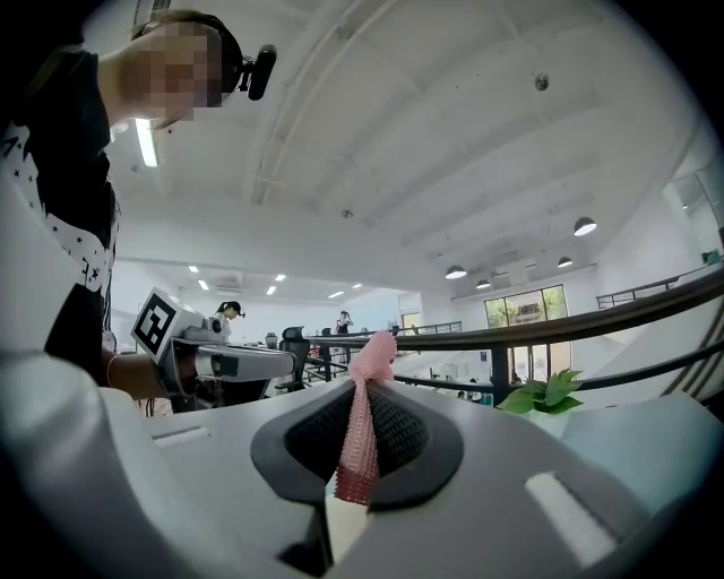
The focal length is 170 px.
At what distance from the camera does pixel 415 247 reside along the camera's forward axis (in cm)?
514.7

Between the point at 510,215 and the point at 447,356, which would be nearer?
the point at 510,215

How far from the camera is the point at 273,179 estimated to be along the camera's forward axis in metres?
2.203

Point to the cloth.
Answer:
(362,435)

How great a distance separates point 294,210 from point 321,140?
1560 millimetres

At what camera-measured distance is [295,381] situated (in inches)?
56.33

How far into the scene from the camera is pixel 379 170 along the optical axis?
8.449 ft

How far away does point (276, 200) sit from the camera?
2.848 m

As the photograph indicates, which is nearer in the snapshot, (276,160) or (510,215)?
(276,160)

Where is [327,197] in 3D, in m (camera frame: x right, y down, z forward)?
(-0.638, -1.910, 3.065)

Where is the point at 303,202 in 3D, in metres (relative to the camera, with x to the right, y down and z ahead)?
(-1.120, -1.827, 3.086)

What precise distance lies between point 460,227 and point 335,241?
338.3 cm

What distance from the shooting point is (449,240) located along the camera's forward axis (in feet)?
15.354

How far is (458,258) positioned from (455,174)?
3.575 m

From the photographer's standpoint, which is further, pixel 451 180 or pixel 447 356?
pixel 447 356

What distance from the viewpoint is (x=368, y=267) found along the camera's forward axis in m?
4.317

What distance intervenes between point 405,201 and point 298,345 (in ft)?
11.304

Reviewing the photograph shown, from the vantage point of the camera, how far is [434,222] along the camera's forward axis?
13.531 feet
